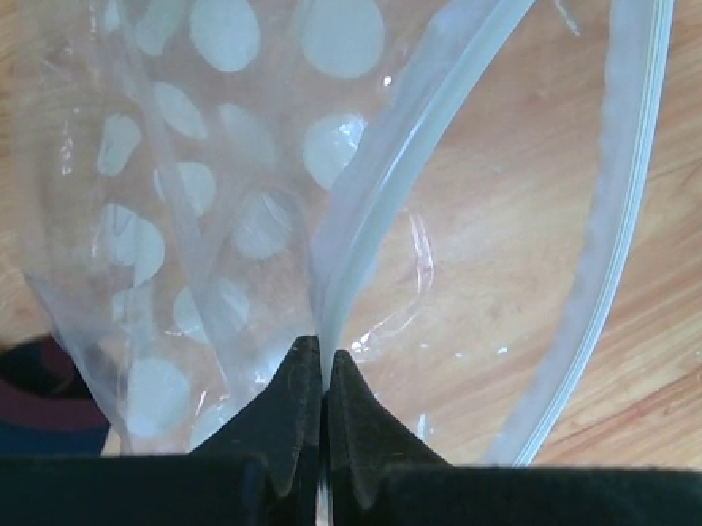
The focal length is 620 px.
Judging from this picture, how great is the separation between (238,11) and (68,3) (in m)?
0.08

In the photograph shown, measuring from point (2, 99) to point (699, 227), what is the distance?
388 millimetres

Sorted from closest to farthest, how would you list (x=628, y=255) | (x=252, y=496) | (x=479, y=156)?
(x=252, y=496) < (x=479, y=156) < (x=628, y=255)

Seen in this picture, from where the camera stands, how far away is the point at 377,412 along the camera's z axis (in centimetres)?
10.0

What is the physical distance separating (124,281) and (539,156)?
0.764ft

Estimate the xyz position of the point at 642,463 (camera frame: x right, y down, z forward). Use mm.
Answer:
(180, 124, 384)

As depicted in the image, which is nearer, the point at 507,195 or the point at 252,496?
the point at 252,496

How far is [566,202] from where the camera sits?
0.35 metres

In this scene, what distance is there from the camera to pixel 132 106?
30.5cm

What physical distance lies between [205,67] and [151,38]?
1.15 inches

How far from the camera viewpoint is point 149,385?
12.47 inches

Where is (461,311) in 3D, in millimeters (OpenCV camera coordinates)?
(62, 27, 350)

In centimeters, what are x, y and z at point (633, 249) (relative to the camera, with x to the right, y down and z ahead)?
(16.4, -0.8, 36.6)

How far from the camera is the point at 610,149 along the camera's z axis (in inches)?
13.98

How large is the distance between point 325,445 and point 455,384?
10.68 inches

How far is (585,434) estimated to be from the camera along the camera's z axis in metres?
0.37

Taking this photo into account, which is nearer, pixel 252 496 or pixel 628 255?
pixel 252 496

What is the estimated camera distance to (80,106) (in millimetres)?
302

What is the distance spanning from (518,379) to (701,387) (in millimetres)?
122

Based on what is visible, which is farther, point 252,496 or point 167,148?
point 167,148

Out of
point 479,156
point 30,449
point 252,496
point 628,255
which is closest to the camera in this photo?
point 252,496

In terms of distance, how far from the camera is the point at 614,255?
361mm

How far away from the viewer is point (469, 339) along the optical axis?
353 millimetres
